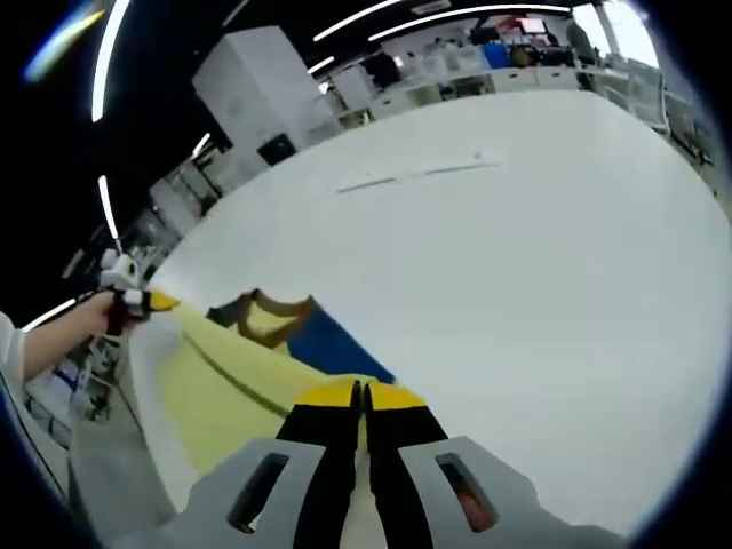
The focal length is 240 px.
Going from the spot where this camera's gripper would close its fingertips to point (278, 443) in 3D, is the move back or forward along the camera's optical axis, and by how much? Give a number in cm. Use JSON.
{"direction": "back", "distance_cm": 6.8}

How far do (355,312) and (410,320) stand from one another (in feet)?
0.173

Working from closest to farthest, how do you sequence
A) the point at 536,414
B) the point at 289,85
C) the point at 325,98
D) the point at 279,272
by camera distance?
the point at 536,414
the point at 279,272
the point at 325,98
the point at 289,85

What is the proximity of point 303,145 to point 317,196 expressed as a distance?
252.1 centimetres

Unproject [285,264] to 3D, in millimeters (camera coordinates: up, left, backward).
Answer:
(15, 109, -334)

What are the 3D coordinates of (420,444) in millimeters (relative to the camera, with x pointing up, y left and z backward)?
(-54, -19, -62)

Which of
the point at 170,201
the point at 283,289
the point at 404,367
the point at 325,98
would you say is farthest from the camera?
the point at 170,201

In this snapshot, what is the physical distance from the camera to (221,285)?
1.361ft

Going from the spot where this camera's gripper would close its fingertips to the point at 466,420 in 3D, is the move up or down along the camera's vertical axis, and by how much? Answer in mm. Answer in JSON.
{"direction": "down", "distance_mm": 28}

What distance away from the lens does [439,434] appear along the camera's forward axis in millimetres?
67

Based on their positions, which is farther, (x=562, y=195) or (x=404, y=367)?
(x=562, y=195)

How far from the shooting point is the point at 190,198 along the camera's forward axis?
5118 mm

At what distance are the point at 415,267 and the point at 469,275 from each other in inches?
2.02

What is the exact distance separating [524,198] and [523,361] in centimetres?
17.5

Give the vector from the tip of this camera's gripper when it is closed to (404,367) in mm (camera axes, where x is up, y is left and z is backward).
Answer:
(-7, -17, -28)

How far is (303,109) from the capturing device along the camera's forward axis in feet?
7.975

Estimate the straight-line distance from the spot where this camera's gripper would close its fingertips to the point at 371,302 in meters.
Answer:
0.089

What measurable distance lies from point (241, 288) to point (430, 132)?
1.656 feet

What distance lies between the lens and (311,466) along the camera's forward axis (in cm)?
5.2

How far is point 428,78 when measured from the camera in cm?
152.0

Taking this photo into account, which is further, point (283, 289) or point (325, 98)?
point (325, 98)

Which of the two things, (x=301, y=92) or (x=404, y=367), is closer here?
(x=404, y=367)

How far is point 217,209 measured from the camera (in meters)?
1.289

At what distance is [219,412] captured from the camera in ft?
0.615

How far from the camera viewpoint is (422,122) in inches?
22.03

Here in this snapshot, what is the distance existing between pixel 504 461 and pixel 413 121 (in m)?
0.761

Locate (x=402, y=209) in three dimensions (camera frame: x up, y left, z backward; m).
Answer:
(0.081, -0.050, -0.291)
